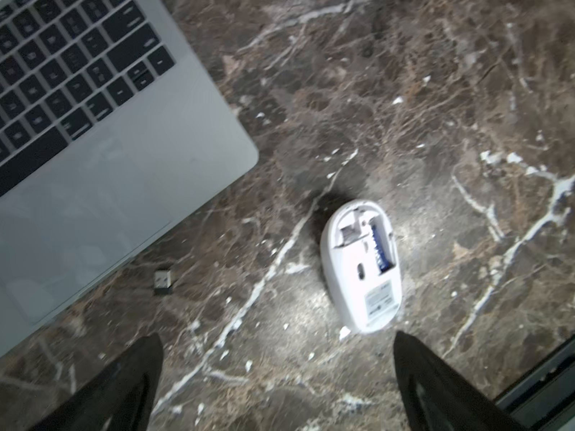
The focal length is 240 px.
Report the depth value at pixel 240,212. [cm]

19.7 cm.

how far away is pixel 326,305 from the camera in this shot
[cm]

21.1 cm.

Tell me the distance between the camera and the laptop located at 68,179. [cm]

17.5 cm.

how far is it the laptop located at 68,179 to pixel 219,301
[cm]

14.7 cm.

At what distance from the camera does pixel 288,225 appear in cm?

20.2 cm.

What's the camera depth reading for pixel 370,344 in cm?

21.8 cm.

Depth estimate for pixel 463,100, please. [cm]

20.9 cm.

